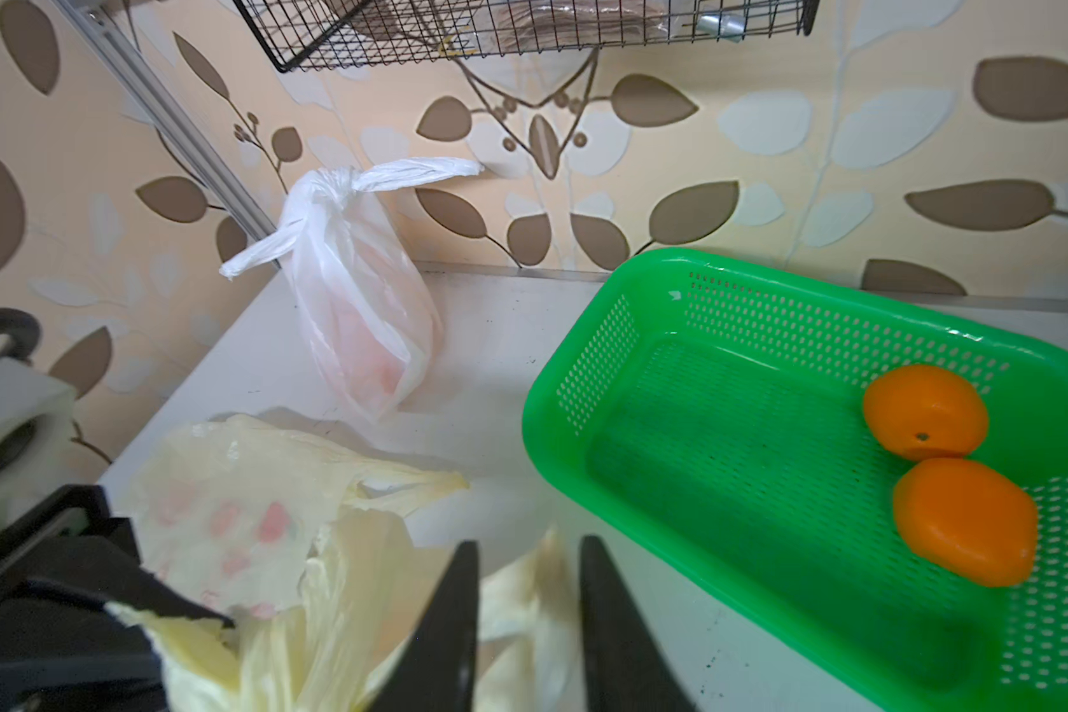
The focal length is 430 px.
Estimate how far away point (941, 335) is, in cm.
33.1
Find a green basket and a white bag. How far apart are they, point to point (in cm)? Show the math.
Green basket: pixel (695, 427), depth ≈ 42.8 cm
White bag: pixel (369, 318), depth ≈ 46.1 cm
Difference in the image plane ≈ 35.4 cm
Depth difference = 46.1 − 42.8 = 3.3 cm
Distance = √(difference in the image plane² + depth difference²) = √(35.4² + 3.3²) = 35.6 cm
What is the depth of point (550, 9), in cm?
24.3
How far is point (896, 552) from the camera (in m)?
0.326
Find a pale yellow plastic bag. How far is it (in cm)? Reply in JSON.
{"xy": [237, 487], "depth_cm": 51.8}
